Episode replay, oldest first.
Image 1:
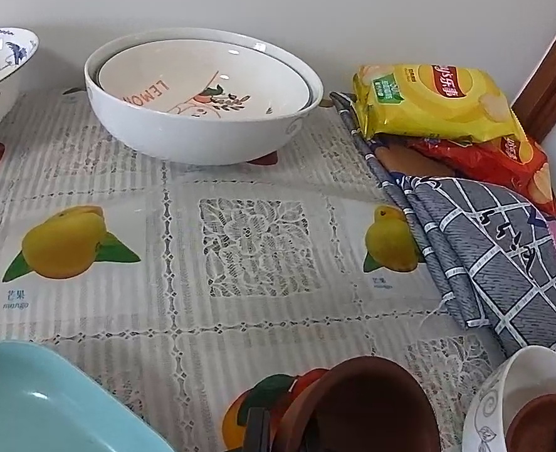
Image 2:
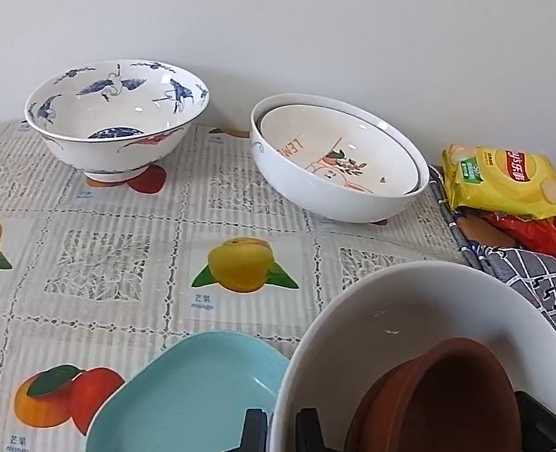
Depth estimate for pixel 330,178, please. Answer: about 42.7 cm
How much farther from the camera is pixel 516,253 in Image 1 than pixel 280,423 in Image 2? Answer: 23.0 cm
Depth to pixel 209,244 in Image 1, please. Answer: about 25.3 cm
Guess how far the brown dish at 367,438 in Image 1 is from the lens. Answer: about 12.0 cm
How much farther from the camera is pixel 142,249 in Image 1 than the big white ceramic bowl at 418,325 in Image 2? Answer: 10.9 cm
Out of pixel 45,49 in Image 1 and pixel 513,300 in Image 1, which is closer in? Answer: pixel 513,300 in Image 1
